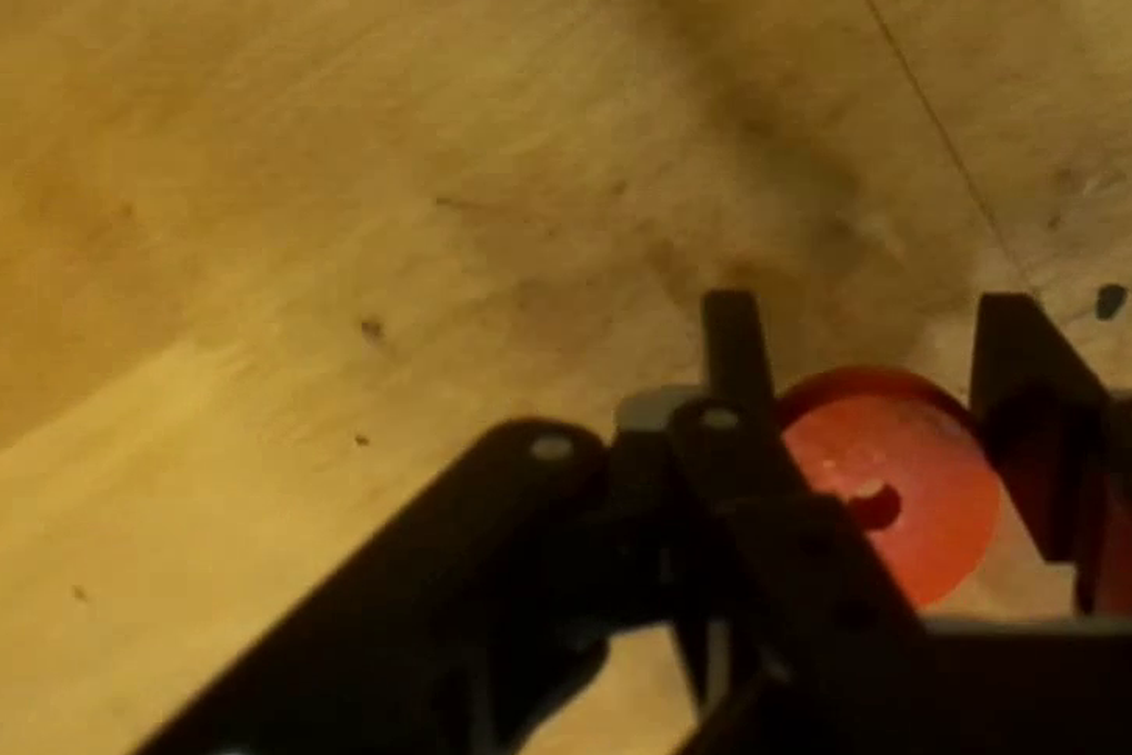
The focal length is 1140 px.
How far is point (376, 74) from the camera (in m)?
0.17
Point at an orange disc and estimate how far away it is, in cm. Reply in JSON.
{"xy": [880, 431], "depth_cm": 15.4}
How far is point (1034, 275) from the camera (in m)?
0.19
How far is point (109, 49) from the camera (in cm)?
17.4
